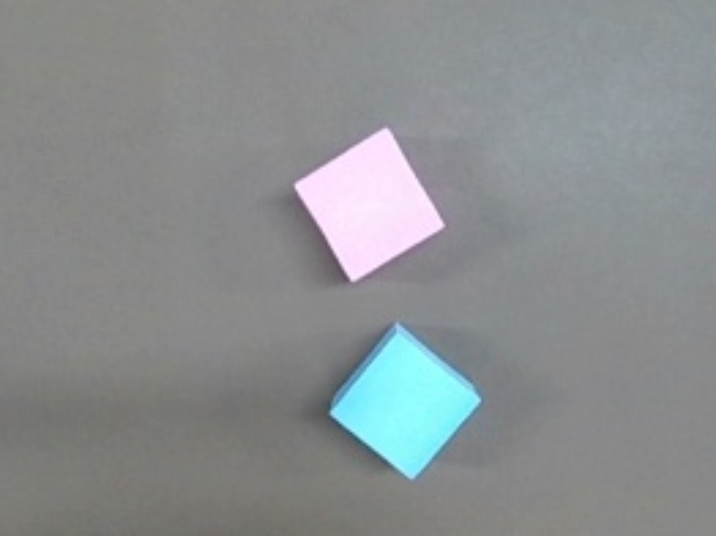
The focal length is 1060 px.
For this image, determine the depth of point (198, 526). (Unit: inches) Roughly is fine. Number only.
=> 25
What is the depth value of the light blue block near (403, 403) in inches? Roughly is fine. Number only.
=> 23
Give me the range from the camera to the pink block near (367, 201). (Unit: inches) Roughly is fine. Number only.
=> 23
